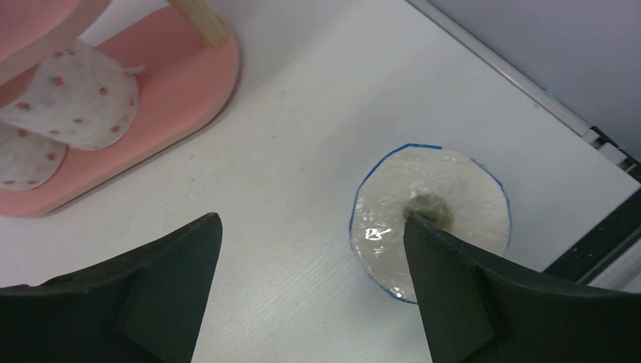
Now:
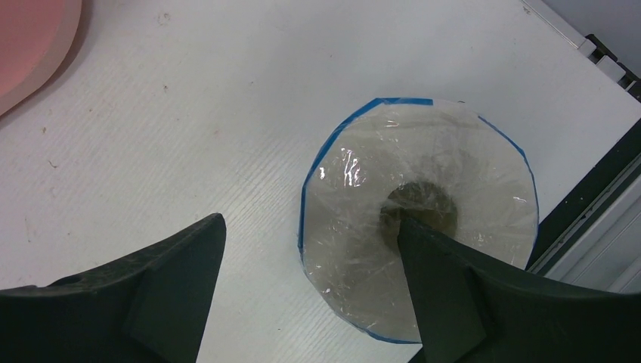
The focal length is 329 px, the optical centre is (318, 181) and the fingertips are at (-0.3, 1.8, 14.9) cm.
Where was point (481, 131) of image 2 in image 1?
[472, 168]
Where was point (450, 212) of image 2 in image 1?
[448, 215]
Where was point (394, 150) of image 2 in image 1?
[415, 173]
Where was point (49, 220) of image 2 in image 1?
[180, 215]
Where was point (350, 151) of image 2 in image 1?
[387, 171]
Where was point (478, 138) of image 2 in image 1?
[469, 171]
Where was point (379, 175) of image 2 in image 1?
[404, 187]
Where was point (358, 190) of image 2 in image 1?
[390, 195]
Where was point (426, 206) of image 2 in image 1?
[432, 209]
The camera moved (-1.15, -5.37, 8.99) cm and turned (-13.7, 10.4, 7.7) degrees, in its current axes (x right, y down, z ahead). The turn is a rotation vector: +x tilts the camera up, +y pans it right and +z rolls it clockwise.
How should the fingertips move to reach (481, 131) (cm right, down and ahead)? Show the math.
Match in image 1: (472, 168)
Lens distortion: small
Without the rotation = (472, 168) rotated by (13.7, -10.4, -7.7) degrees = (401, 74)
Parallax in x = 401 − 481 = -80 px
Pixels from centre = 401 − 318 = 83 px
Depth = (focal length × move right − pixels from centre × move ahead) ÷ parallax = (329 × (-1.15) − 83 × 8.99) ÷ (-80) = (-378.35 − 746.17) ÷ (-80) = -1124.52 ÷ (-80) = 14.1 cm
Right of the camera = (x − centre x) × depth ÷ focal length = (481 − 318) × 14.1 ÷ 329 = 7.0 cm
Down from the camera = (y − centre y) × depth ÷ focal length = (131 − 181) × 14.1 ÷ 329 = -2.1 cm
Offset = (right, down, depth) − fingertips = (7.0, -2.1, 14.1) − (-0.3, 1.8, 14.9) = (7.3, -3.9, -0.8) cm
Between the fingers? no
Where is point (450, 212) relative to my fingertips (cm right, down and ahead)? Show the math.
Match in image 1: (448, 215)
Lens distortion: small
Without the rotation = (448, 215) rotated by (13.7, -10.4, -7.7) degrees = (382, 123)
Parallax in y = 123 − 212 = -89 px
Pixels from centre = 123 − 181 = -58 px
Depth = (focal length × move down − pixels from centre × move ahead) ÷ parallax = (329 × (-5.37) − (-58) × 8.99) ÷ (-89) = (-1766.73 − (-521.42)) ÷ (-89) = -1245.31 ÷ (-89) = 14.0 cm
Right of the camera = (x − centre x) × depth ÷ focal length = (450 − 318) × 14.0 ÷ 329 = 5.6 cm
Down from the camera = (y − centre y) × depth ÷ focal length = (212 − 181) × 14.0 ÷ 329 = 1.3 cm
Offset = (right, down, depth) − fingertips = (5.6, 1.3, 14.0) − (-0.3, 1.8, 14.9) = (5.9, -0.5, -0.9) cm
Between the fingers? no
